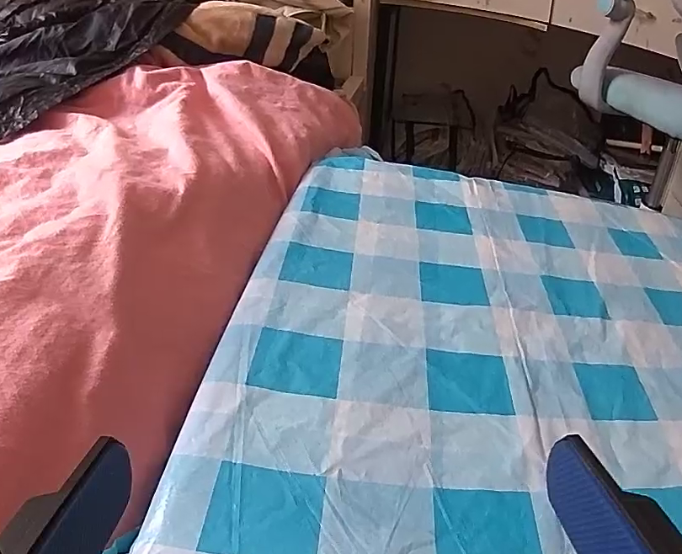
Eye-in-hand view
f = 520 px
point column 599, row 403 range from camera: 31 centimetres
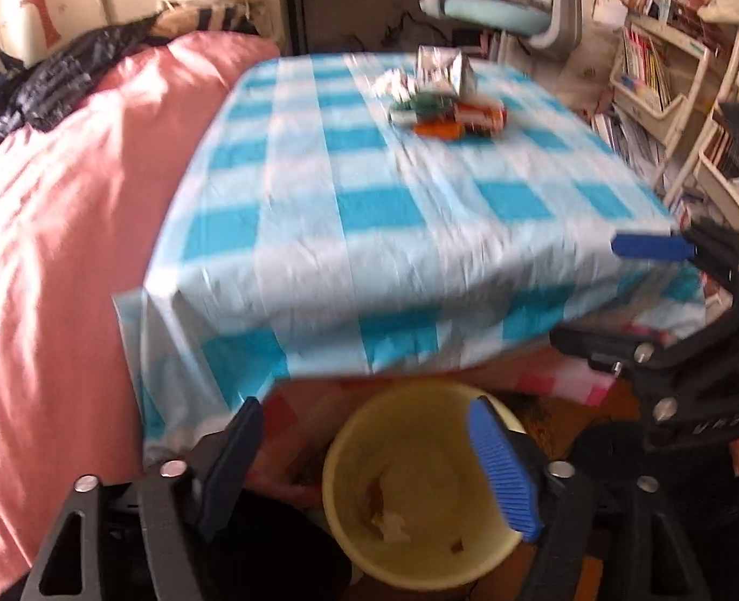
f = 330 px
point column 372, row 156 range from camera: 27 centimetres
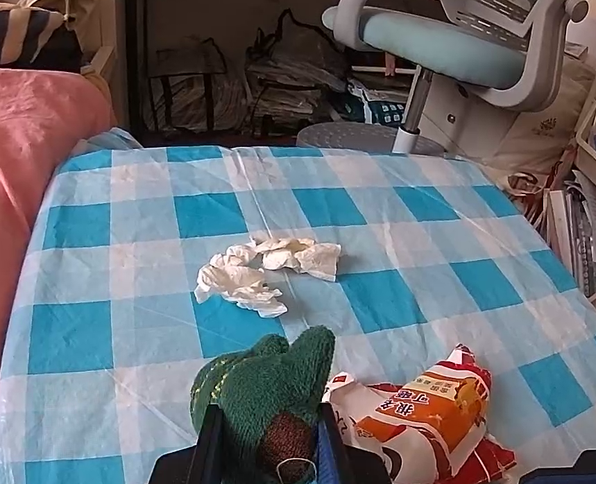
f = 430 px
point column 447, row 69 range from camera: 64 centimetres
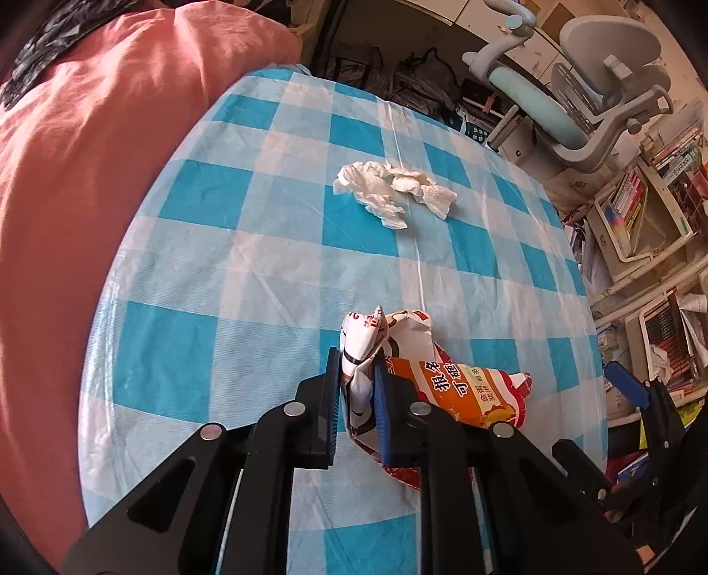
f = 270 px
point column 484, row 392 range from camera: 12 centimetres
